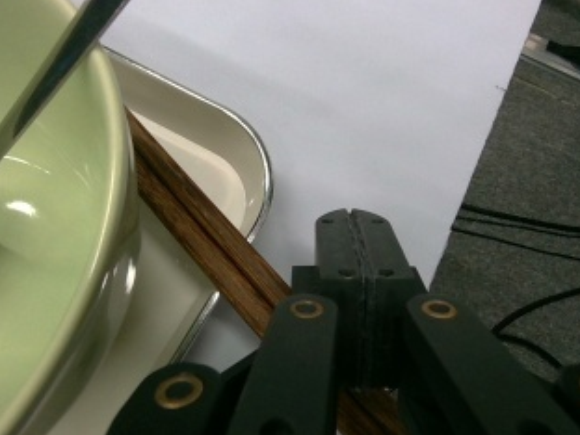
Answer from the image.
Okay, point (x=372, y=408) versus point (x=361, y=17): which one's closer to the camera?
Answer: point (x=372, y=408)
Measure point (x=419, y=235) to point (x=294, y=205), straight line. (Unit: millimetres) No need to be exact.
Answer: 43
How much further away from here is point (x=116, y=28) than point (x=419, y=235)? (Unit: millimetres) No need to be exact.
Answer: 26
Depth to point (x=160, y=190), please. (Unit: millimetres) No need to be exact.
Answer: 105
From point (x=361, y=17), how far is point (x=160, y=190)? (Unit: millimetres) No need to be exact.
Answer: 117
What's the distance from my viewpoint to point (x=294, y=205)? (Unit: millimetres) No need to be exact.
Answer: 134
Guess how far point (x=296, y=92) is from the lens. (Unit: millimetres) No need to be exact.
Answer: 151
